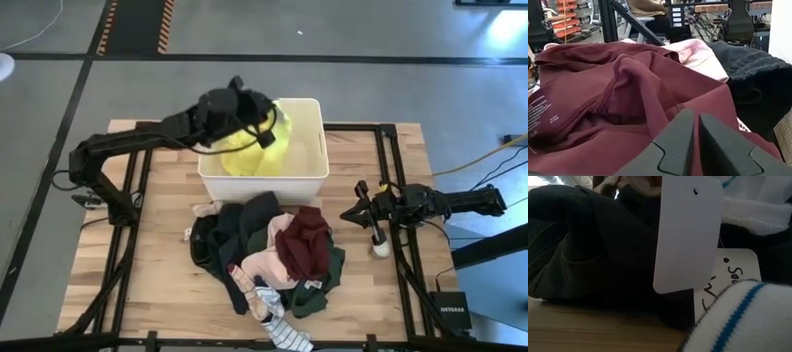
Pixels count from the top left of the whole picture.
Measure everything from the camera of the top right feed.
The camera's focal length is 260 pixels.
Laterally, the maroon garment seen at (606, 102) lies away from the gripper tips by 0.062 m left.
Moving straight along its axis, the tool tip reaches the level of the maroon garment seen at (606, 102) after 0.099 m.
